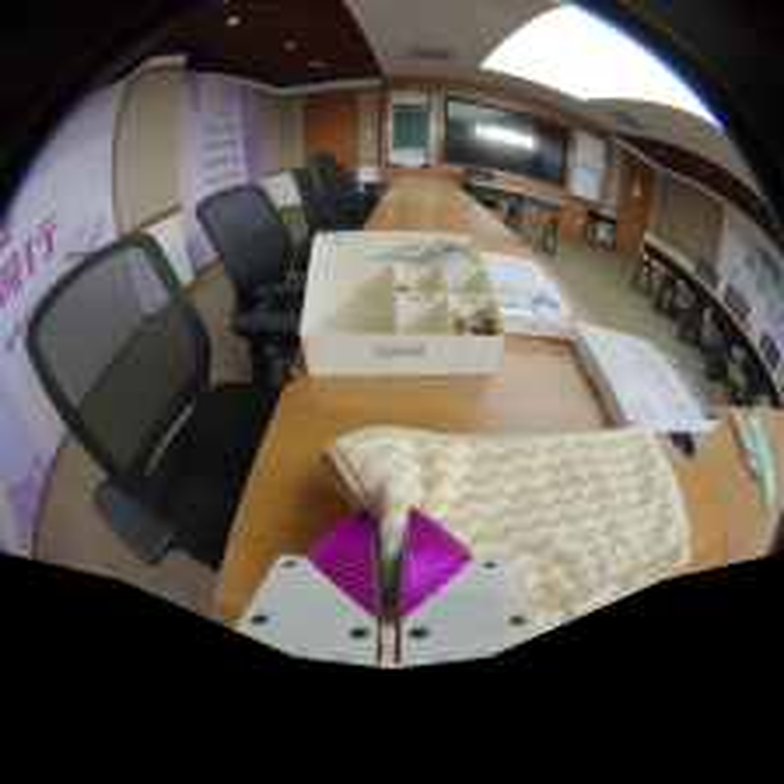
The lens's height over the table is 22 cm.
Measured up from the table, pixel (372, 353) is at 3 cm.
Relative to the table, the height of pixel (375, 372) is 0 cm.
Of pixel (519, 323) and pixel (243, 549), pixel (519, 323) is higher.
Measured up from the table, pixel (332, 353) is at 3 cm.
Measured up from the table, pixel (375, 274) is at 8 cm.
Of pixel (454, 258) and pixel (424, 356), pixel (424, 356) is lower.
